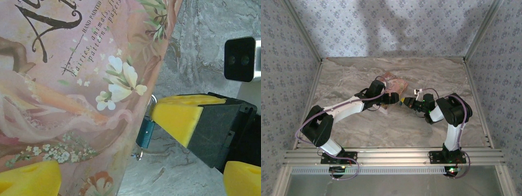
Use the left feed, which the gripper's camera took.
Between the spot at pixel (206, 192) and the spot at pixel (250, 155), the one closer to the camera is the spot at pixel (250, 155).
Seen from the camera, of the spot at pixel (240, 115) and the spot at pixel (234, 12) the further one is the spot at pixel (234, 12).
The tiny blue squarish metal padlock at pixel (146, 132) is at a depth of 0.169 metres.
The image puts the spot at pixel (182, 189) at a depth of 0.250 metres.
The z-distance from the camera to the spot at pixel (126, 120) is 0.124 metres.
The real-world distance between the spot at pixel (234, 12) and the tiny blue squarish metal padlock at pixel (146, 132) is approximately 0.349 metres.
The camera sees the spot at pixel (113, 70) at a depth of 0.122 metres.
